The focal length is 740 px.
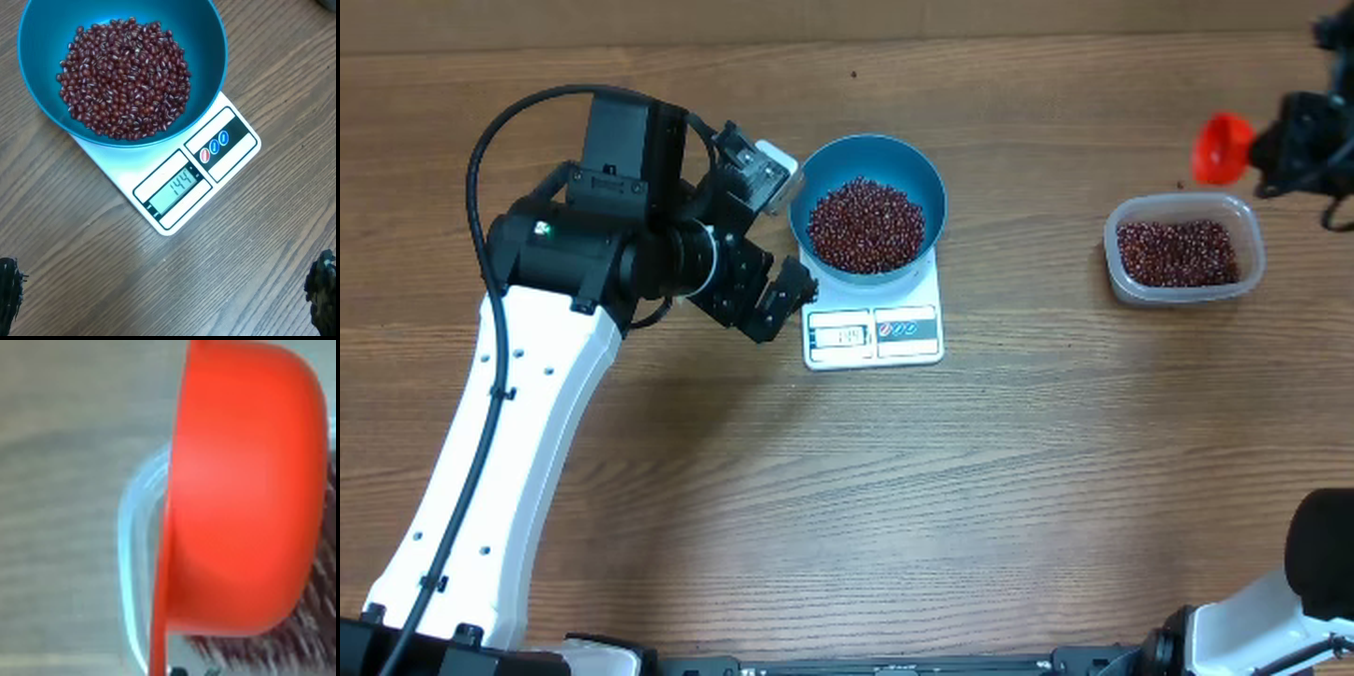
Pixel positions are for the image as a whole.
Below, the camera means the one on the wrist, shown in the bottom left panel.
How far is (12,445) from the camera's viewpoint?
1.307ft

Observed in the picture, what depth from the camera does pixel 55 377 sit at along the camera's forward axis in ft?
1.292

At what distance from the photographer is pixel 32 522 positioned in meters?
0.393

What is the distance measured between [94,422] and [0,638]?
12.4cm

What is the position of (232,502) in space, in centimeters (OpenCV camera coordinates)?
(1.1, -0.1, 12.4)

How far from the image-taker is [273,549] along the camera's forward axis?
4.95 inches

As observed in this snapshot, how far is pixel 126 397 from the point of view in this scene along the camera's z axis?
0.384 m

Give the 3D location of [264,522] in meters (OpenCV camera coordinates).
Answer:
(0.016, 0.002, 0.125)

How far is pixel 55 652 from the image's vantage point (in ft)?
1.268

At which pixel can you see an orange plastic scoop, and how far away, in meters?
(246, 482), 0.124 meters

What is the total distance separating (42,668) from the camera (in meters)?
0.388

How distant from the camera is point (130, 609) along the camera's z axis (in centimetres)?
30.1
